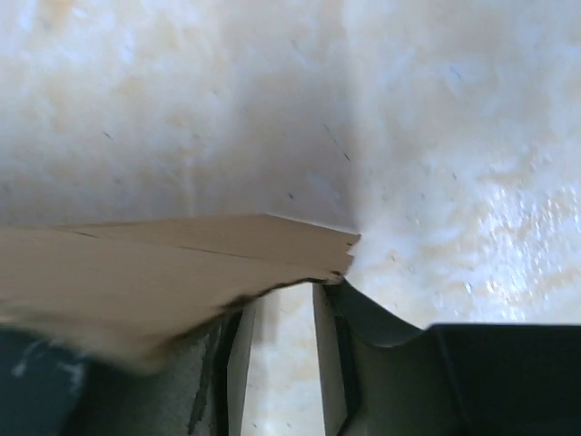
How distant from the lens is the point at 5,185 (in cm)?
26.8

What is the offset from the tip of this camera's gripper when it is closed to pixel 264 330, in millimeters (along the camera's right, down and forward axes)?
(-13, 49, 75)

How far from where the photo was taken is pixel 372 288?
0.658ft

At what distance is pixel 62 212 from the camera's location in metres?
0.256

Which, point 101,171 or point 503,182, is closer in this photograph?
point 503,182

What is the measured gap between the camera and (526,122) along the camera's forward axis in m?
0.167

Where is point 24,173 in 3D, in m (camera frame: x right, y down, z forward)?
(-0.197, -0.035, 0.260)

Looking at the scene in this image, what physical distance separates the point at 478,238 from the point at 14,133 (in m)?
0.316

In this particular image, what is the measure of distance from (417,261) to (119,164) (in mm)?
196

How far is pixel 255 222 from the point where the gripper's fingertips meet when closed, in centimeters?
6.2

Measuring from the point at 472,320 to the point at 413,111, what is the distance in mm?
114

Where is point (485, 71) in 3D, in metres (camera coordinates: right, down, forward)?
(0.093, -0.071, 0.168)

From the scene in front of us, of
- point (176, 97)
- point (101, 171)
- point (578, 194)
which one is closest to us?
point (578, 194)

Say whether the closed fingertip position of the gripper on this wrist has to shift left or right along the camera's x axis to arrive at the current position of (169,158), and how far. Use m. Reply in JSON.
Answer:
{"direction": "left", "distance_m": 0.073}

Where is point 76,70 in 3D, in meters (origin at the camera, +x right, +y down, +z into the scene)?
(-0.141, -0.100, 0.233)

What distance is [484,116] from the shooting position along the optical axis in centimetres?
17.1

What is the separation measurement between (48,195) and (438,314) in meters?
0.274

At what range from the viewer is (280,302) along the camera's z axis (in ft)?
0.715

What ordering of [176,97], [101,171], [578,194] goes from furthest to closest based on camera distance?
[101,171]
[176,97]
[578,194]

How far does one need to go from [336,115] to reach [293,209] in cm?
5.7

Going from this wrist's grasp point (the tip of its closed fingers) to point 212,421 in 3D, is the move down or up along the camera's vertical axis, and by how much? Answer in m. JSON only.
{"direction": "down", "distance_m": 0.021}

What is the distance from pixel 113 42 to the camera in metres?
0.222

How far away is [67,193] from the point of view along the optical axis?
0.252m

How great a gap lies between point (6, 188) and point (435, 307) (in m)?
0.313

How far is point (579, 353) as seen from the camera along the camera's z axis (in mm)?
32

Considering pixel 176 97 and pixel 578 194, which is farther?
pixel 176 97
